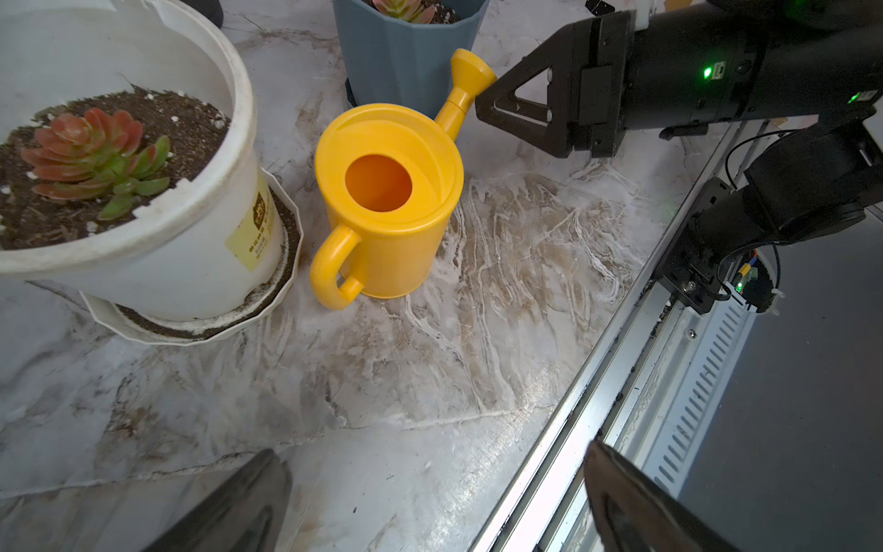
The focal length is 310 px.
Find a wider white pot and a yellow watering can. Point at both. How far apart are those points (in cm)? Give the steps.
Wider white pot: at (161, 265), depth ~ 16.0 cm
Yellow watering can: at (387, 156), depth ~ 19.8 cm
Gap across the image ~ 13.1 cm
Depth gap = 19.8 - 16.0 = 3.8 cm
Total distance = sqrt(gap across the image**2 + depth gap**2) = sqrt(13.1**2 + 3.8**2) = 13.6 cm
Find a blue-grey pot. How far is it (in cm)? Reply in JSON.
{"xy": [397, 54], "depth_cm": 24.7}
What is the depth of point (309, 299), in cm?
27.4
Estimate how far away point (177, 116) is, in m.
0.21
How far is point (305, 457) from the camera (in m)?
0.24
